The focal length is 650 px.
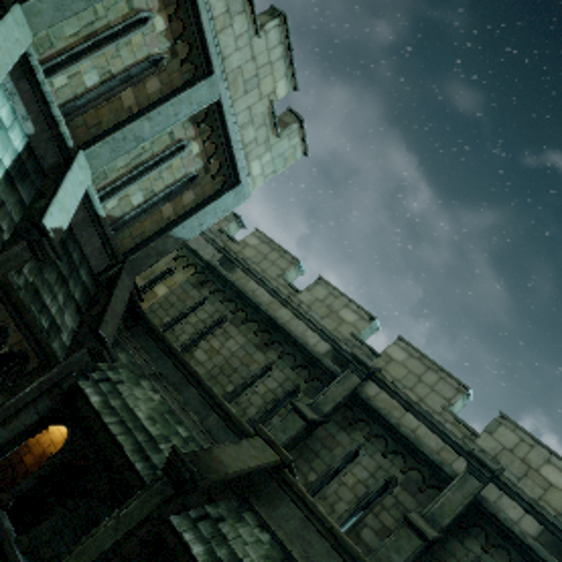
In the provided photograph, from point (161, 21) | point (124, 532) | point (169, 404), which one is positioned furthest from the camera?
point (169, 404)

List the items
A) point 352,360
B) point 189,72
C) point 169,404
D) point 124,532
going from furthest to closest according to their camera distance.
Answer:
point 352,360 → point 169,404 → point 189,72 → point 124,532

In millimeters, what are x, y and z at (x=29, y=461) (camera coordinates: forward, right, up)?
(17345, -6720, -4686)

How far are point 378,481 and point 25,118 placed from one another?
37.3ft

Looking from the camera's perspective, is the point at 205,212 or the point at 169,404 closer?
the point at 169,404

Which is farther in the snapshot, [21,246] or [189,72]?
[189,72]

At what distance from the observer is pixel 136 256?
1472 cm

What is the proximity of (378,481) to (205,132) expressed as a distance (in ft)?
29.4

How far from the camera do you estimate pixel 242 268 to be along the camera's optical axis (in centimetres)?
2066

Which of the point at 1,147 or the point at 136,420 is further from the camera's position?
the point at 136,420

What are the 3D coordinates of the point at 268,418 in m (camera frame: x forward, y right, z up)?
(17.70, -0.45, -3.41)

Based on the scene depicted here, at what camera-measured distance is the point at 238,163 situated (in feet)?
50.2

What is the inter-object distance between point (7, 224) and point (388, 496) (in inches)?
415

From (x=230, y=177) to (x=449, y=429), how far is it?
7.81 metres

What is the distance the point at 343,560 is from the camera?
12309 mm

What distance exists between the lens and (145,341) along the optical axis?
15698 millimetres

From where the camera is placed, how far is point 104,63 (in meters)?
11.7

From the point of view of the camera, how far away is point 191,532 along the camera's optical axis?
11.6 m

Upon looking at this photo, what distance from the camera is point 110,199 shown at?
13564 millimetres

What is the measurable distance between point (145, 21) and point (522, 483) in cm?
1265

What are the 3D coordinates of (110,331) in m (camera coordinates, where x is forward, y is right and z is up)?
(13.84, -3.69, -1.03)

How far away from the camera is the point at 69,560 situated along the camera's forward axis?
36.2ft

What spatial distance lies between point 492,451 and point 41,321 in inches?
413
